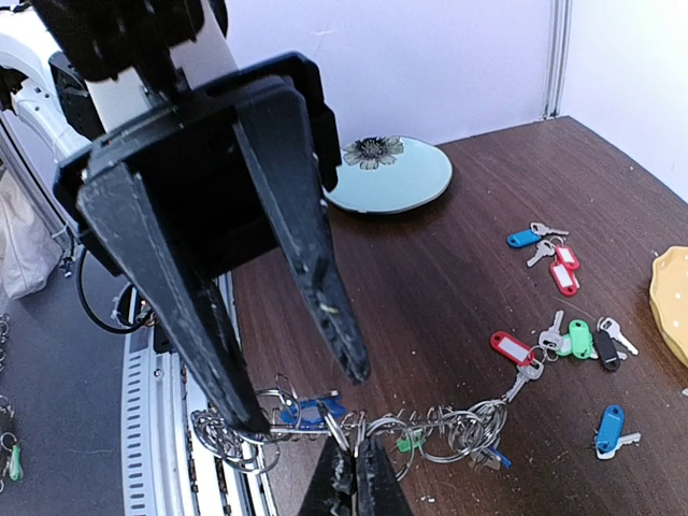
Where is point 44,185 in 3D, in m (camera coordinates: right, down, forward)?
(-0.524, -0.119, 0.469)

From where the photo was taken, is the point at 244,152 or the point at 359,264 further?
the point at 359,264

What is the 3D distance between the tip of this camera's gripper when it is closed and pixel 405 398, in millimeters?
237

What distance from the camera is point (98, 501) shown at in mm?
251

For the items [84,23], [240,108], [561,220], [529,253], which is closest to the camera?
[84,23]

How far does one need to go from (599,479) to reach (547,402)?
91 millimetres

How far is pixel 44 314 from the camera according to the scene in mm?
440

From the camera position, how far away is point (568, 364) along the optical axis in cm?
30.2

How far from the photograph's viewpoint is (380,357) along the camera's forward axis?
34.6 cm

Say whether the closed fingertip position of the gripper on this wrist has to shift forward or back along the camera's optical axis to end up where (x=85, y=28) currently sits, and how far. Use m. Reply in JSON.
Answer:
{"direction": "back", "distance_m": 0.034}

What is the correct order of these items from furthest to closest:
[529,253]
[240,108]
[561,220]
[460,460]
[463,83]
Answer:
[463,83]
[561,220]
[529,253]
[460,460]
[240,108]

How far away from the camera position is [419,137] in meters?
0.651

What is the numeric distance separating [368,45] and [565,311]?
0.474 meters

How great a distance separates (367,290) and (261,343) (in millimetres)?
129

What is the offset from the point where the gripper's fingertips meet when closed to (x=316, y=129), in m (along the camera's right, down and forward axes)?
(-0.014, -0.103, 0.043)

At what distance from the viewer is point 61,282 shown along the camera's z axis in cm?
48.7

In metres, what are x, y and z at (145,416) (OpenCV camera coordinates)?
(-0.215, 0.172, 0.320)

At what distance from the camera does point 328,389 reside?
0.329 m

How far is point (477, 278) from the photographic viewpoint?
0.392m

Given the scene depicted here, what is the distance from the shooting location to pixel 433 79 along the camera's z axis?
581 millimetres

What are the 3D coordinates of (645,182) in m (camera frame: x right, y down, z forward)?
(0.499, -0.122, 0.464)

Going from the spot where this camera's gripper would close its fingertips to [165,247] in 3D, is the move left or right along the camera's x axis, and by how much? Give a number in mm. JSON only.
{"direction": "left", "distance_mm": 45}

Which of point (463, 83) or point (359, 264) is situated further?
point (463, 83)

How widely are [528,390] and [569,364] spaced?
0.053 metres

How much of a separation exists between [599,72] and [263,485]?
81.6 cm

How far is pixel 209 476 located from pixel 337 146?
0.306 m

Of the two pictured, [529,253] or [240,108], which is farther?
[529,253]
